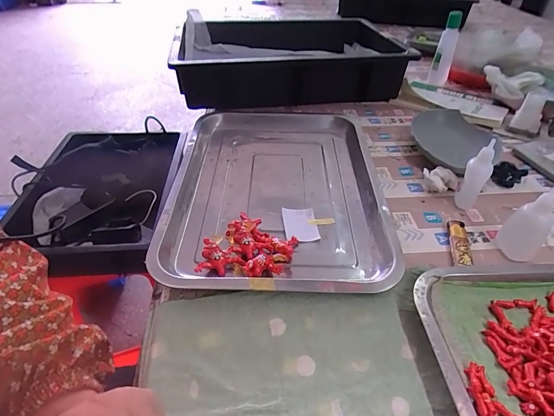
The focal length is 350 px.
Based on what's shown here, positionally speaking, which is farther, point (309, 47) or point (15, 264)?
point (309, 47)

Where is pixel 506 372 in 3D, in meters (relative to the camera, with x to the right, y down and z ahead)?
(0.191, 0.137, 0.295)

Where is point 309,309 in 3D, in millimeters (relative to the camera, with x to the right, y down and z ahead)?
(32, 98, 341)

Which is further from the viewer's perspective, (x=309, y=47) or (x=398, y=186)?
(x=309, y=47)

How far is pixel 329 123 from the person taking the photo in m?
0.59

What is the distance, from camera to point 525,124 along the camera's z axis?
0.56 m

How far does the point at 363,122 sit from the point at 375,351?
0.43 m

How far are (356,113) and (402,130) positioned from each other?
9.4 cm

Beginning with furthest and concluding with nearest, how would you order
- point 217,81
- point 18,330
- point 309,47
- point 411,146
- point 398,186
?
point 309,47, point 217,81, point 411,146, point 398,186, point 18,330

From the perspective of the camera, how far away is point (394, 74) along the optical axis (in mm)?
644

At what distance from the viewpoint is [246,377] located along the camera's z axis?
29.3 centimetres

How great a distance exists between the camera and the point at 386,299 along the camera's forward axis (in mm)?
352

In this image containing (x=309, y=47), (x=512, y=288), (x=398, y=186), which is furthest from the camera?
(x=309, y=47)

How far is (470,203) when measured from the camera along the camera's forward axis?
17.85 inches

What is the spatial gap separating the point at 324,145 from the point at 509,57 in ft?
1.56

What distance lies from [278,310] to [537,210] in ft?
0.91

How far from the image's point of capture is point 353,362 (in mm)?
304

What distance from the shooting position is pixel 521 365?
0.960ft

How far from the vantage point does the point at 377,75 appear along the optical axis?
2.111 feet

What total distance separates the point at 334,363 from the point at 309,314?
0.05m

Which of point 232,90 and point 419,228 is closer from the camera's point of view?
point 419,228

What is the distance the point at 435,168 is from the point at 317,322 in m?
0.27

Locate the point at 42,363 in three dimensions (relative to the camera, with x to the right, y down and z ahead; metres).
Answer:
(-0.183, 0.122, 0.278)
